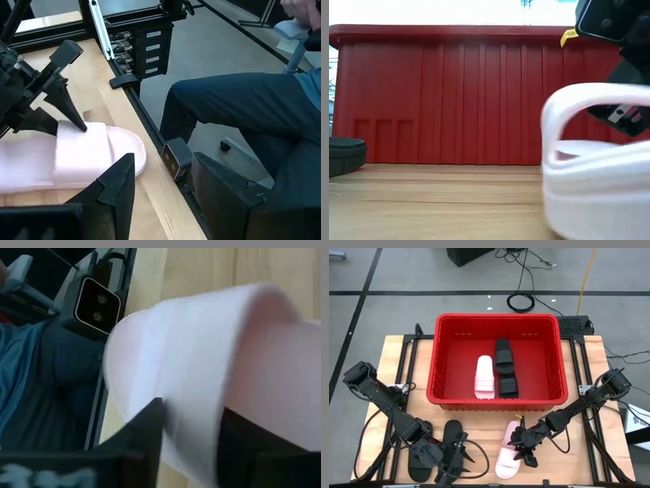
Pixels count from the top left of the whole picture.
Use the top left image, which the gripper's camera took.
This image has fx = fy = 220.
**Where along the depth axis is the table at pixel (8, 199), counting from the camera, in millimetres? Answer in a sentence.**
The table at pixel (8, 199) is at a depth of 283 mm.

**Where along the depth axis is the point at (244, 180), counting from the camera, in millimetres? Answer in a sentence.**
The point at (244, 180) is at a depth of 75 mm.

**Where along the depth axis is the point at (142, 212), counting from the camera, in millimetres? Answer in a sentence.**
The point at (142, 212) is at a depth of 286 mm.

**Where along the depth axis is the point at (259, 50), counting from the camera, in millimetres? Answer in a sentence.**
The point at (259, 50) is at a depth of 1951 mm.

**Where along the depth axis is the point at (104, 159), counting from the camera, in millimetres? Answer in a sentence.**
The point at (104, 159) is at a depth of 281 mm.

